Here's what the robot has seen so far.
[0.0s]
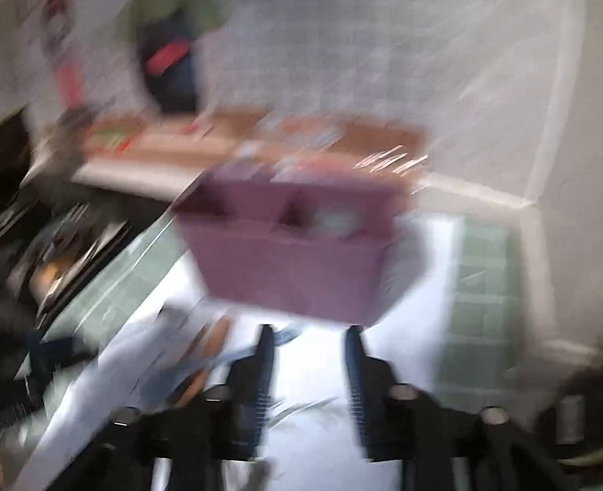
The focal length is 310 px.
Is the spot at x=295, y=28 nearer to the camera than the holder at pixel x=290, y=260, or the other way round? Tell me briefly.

Closer: the holder at pixel x=290, y=260

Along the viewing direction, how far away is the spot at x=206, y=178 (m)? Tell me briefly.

0.283 m or so.

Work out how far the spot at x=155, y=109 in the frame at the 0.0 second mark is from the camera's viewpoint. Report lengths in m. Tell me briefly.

Estimated at 0.470 m.

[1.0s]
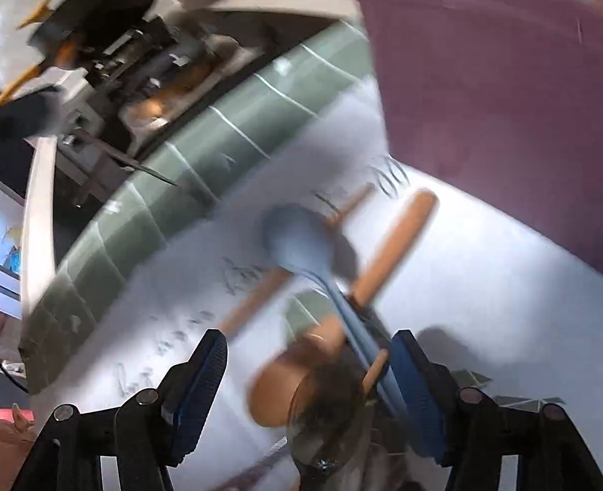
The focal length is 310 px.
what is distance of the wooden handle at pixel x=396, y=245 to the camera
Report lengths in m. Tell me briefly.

About 0.149 m.

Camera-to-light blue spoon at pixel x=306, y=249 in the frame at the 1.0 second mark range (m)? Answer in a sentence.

The camera is 0.151 m from the light blue spoon at pixel x=306, y=249 in the frame at the 1.0 second mark.

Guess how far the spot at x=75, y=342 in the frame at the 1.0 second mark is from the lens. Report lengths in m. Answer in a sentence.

That's 0.196 m.

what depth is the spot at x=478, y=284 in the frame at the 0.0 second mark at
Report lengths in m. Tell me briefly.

Roughly 0.272 m from the viewpoint.

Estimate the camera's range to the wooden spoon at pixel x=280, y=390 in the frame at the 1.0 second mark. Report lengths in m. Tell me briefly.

Estimated at 0.125 m.

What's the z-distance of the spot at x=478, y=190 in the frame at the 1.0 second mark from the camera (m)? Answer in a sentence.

I'd say 0.142 m.

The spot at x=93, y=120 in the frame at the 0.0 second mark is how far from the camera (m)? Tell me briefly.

Roughly 0.568 m.

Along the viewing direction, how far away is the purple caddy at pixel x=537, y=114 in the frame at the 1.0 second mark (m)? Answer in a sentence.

The purple caddy at pixel x=537, y=114 in the frame at the 1.0 second mark sits about 0.082 m away.

